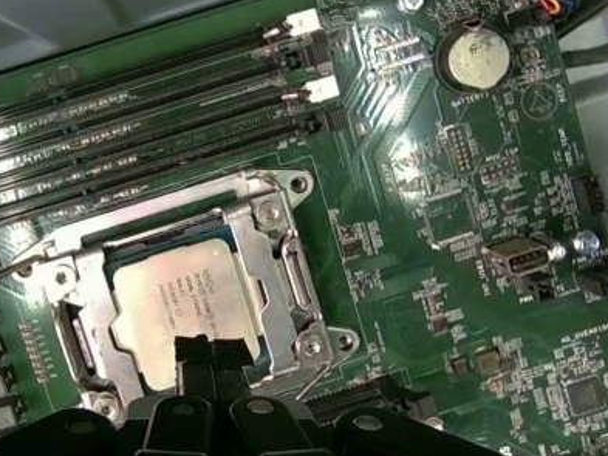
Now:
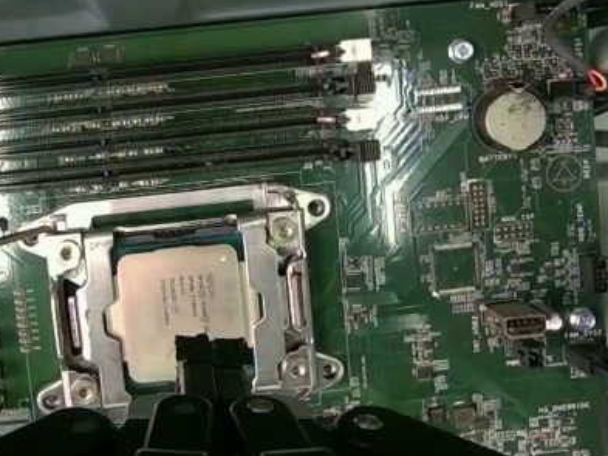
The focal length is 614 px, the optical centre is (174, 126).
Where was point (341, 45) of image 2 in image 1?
[288, 20]
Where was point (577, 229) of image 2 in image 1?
[564, 154]
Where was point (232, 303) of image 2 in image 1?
[234, 295]
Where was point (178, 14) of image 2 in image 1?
[120, 23]
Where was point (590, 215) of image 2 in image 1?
[574, 138]
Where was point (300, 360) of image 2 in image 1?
[313, 338]
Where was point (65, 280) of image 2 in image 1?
[67, 304]
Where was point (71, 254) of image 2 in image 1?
[66, 277]
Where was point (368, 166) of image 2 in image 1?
[342, 133]
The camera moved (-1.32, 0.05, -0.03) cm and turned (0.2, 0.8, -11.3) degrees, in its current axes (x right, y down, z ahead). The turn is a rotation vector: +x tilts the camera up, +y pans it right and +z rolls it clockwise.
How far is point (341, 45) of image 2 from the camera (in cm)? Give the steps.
In image 1: (288, 20)
Lens distortion: small
Without the rotation = (288, 20) rotated by (-0.2, -0.8, 11.3) degrees = (297, 46)
Disparity in x = 297 - 341 = -44 px
Pixels from centre = 297 - 174 = 123 px
Depth = (focal length * move right - pixels from centre * move ahead) / disparity = (614 * (-1.32) - 123 * (-0.03)) / (-44) = (-810.48 - (-3.69)) / (-44) = -806.79 / (-44) = 18.3 cm
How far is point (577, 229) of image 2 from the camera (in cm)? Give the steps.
In image 1: (564, 154)
Lens distortion: small
Without the rotation = (564, 154) rotated by (-0.2, -0.8, 11.3) degrees = (539, 230)
Disparity in x = 539 - 577 = -38 px
Pixels from centre = 539 - 174 = 365 px
Depth = (focal length * move right - pixels from centre * move ahead) / disparity = (614 * (-1.32) - 365 * (-0.03)) / (-38) = (-810.48 - (-10.95)) / (-38) = -799.53 / (-38) = 21.0 cm
